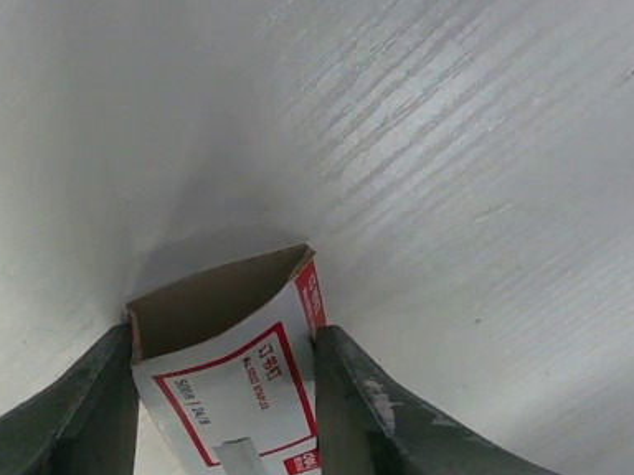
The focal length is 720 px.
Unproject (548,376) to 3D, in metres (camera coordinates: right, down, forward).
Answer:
(0.059, 0.036, 0.189)

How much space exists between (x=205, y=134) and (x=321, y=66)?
2.2 centimetres

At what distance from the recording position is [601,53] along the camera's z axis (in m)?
0.127

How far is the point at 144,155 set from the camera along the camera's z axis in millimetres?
118

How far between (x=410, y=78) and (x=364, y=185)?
0.87 inches

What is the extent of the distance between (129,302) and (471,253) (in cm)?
7.1

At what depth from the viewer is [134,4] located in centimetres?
10.2

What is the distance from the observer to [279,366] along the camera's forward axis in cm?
14.2

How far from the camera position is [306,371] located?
0.146 meters

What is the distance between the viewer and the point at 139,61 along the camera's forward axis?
0.353ft

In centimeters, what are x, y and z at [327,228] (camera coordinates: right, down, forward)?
(0.2, -0.2, 13.9)

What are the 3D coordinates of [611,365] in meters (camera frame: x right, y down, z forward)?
(0.075, 0.033, 0.192)

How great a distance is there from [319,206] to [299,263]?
1.2cm

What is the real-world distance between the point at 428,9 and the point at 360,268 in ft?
0.178

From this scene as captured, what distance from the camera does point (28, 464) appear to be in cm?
7.5

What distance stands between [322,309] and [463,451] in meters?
0.066

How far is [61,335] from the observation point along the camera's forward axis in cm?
14.1

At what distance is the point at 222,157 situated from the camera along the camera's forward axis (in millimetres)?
122
